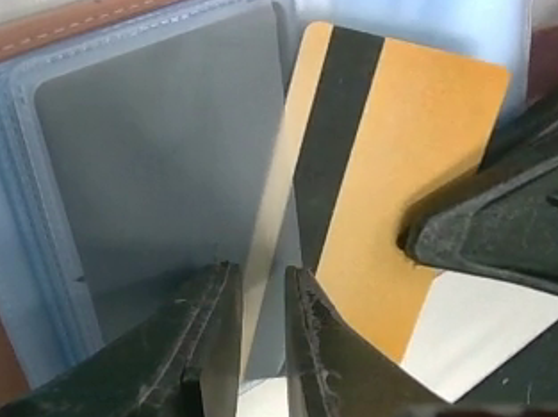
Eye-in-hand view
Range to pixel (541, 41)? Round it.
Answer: ~8 in.
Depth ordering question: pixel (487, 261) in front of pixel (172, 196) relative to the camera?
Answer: No.
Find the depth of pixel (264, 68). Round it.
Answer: ~6 in.
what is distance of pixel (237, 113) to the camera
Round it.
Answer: ~6 in.
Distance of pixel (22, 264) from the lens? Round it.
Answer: ~5 in.
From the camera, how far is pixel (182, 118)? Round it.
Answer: ~5 in.
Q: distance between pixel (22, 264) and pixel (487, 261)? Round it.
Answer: ~4 in.
